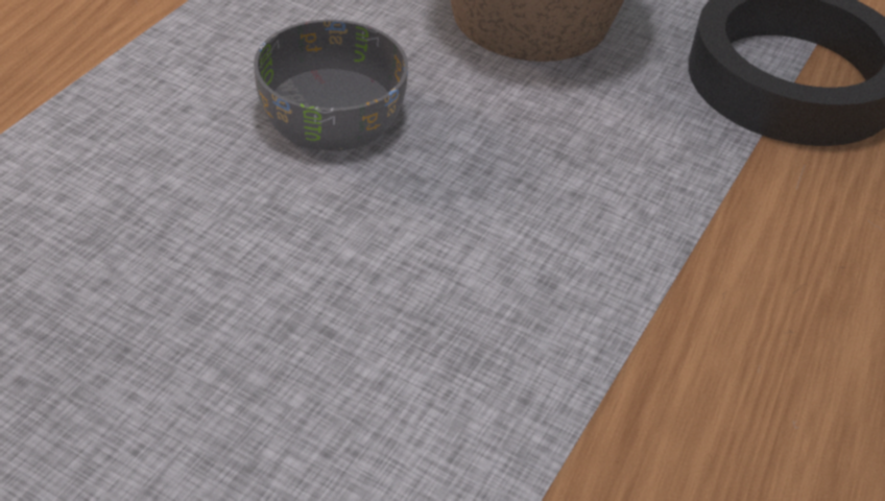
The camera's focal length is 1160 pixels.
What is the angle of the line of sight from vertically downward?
45 degrees.
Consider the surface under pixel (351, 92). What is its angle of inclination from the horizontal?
0 degrees.
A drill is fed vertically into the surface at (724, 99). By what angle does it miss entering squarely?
90 degrees.
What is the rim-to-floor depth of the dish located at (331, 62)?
2.4 cm.
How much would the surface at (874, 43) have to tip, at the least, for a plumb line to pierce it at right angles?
90 degrees.
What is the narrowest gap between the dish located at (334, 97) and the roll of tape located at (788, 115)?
14.2 cm.
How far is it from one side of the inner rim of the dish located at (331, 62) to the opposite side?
6.4 cm.
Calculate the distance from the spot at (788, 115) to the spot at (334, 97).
20.6 cm.
